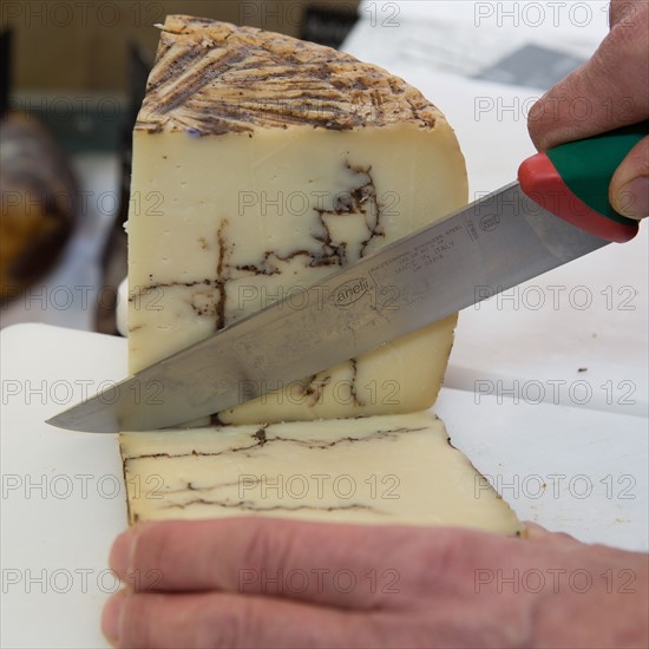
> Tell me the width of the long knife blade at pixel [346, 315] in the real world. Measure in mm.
33
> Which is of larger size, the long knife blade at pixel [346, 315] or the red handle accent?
long knife blade
